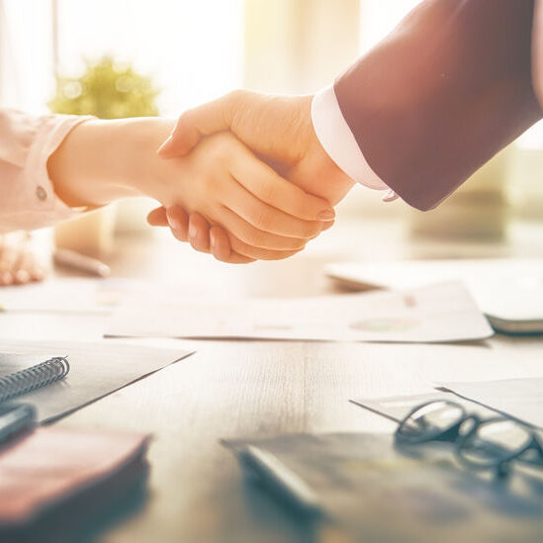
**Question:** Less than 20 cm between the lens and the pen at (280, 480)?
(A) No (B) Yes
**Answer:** A

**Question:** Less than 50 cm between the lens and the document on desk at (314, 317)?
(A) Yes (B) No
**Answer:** B

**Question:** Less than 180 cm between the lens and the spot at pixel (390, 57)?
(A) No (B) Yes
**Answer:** B

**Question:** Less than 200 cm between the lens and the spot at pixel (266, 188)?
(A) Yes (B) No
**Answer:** A

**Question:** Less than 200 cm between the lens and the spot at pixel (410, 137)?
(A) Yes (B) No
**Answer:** A

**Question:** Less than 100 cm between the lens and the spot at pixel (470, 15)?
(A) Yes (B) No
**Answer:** A

